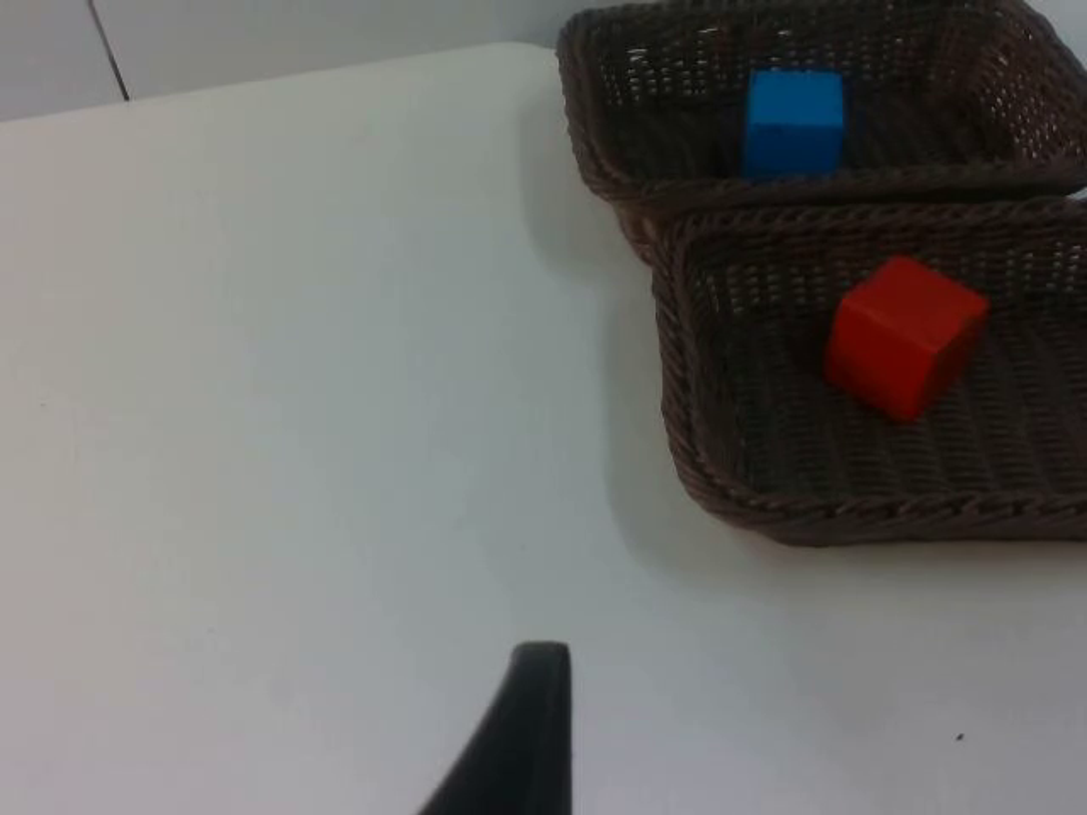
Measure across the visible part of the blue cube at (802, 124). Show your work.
Real size ≈ 5.2 cm
Edges: (744, 124), (843, 124)
Size in the image = 843 - 744 = 99 px
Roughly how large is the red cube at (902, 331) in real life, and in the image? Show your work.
Real size ≈ 6.7 cm
Edges: (863, 399), (938, 272)
Size in the image = √((938 - 863)² + (399 - 272)²) = 147 px
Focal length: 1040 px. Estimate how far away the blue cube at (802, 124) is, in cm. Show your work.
Depth = focal length · real size / size in the image = 1040 · 5.2 / 99 = 54.6 cm
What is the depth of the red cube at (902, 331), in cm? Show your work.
Depth = focal length · real size / size in the image = 1040 · 6.7 / 147 = 47.4 cm
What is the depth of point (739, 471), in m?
0.47
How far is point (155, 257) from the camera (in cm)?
60.4
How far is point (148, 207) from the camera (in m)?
0.63
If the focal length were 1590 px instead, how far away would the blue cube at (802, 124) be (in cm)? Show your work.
Depth = focal length · real size / size in the image = 1590 · 5.2 / 99 = 83.5 cm
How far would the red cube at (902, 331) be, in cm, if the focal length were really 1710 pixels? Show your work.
Depth = focal length · real size / size in the image = 1710 · 6.7 / 147 = 77.9 cm
